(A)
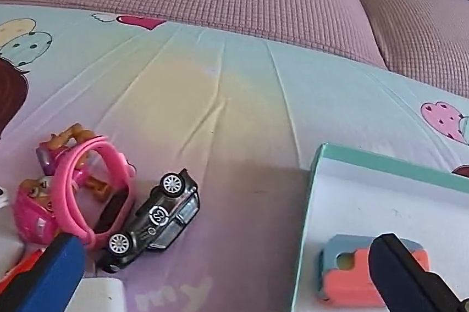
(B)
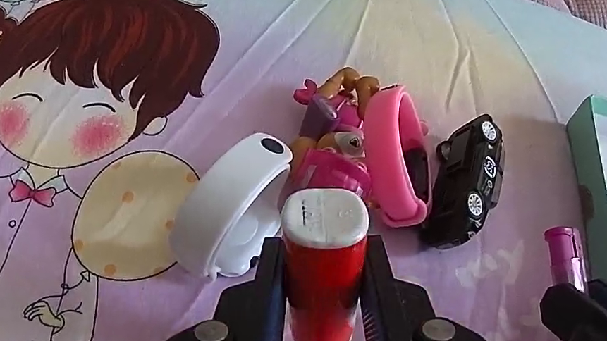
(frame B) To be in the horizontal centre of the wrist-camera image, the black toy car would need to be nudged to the left.
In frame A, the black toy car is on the left.
